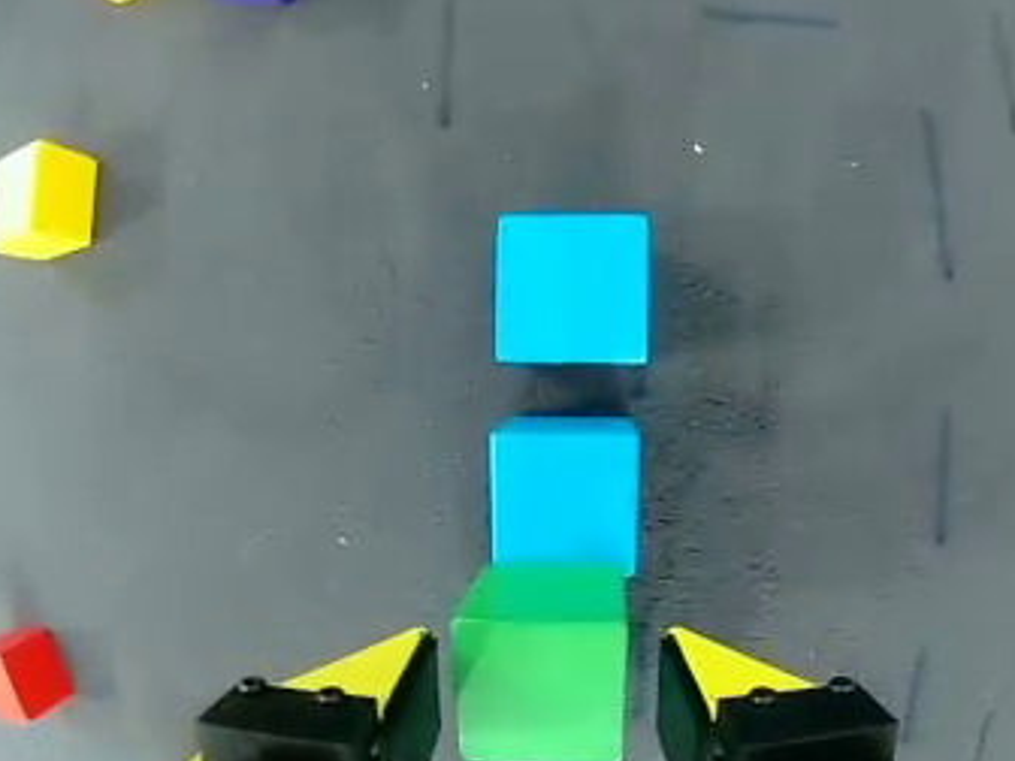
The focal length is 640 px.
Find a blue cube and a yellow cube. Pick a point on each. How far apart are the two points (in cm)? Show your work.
Blue cube: pixel (572, 270), depth ~ 12.3 cm
Yellow cube: pixel (43, 188), depth ~ 13.6 cm
Gap across the image ~ 16.5 cm
Depth gap = 13.6 - 12.3 = 1.3 cm
Straight-line distance = sqrt(gap across the image**2 + depth gap**2) = sqrt(16.5**2 + 1.3**2) = 16.6 cm
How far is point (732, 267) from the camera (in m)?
0.15
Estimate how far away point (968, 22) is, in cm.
13.5
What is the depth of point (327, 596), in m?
0.17
